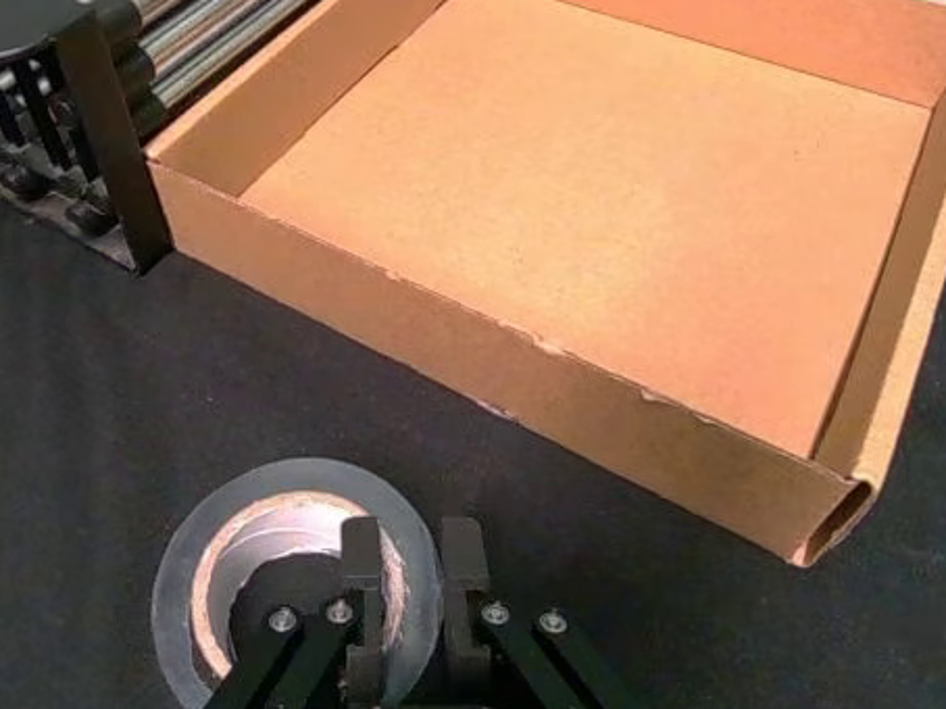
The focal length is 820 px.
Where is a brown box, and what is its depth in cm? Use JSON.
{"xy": [624, 178], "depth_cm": 28.0}
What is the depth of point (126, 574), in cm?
19.6
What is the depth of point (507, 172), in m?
0.284
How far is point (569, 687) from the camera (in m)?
0.141
